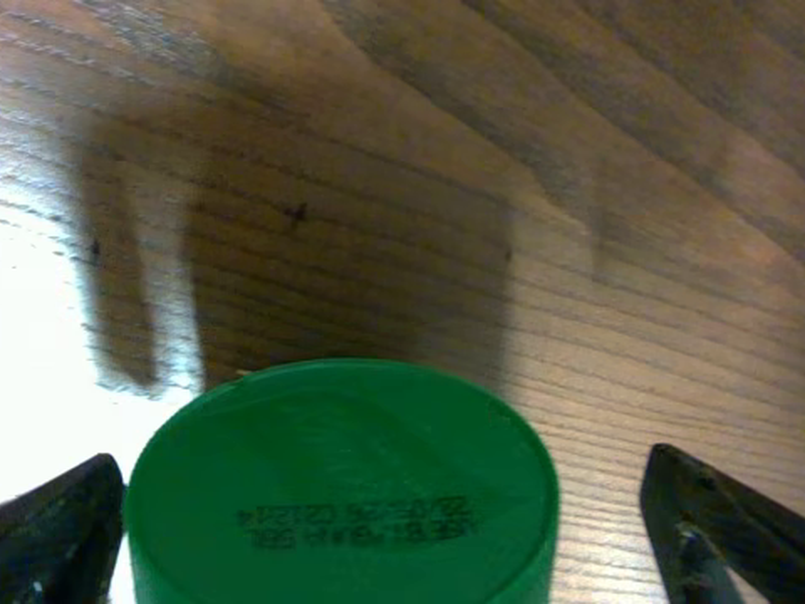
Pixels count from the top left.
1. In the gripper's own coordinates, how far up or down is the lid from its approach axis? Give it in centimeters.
Just 1.4 centimetres up.
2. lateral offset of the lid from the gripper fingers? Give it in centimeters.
Close to 0.4 centimetres to the left.
